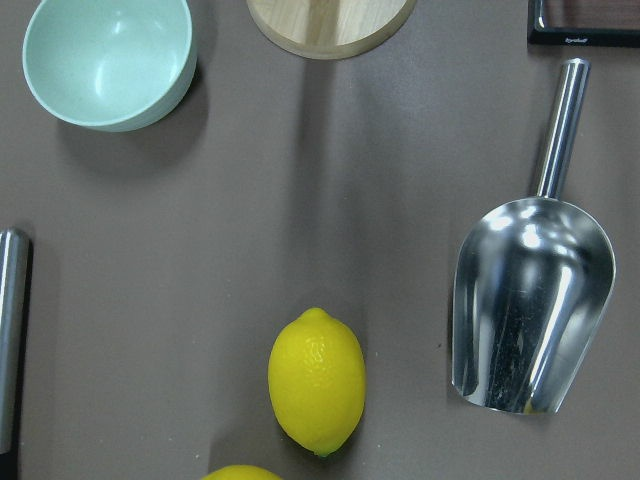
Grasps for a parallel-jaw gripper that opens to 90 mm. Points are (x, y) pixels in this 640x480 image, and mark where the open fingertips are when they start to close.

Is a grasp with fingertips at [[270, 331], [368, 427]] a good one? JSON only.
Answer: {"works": true}

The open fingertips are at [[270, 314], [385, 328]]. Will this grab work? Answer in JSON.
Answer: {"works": false, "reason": "slips"}

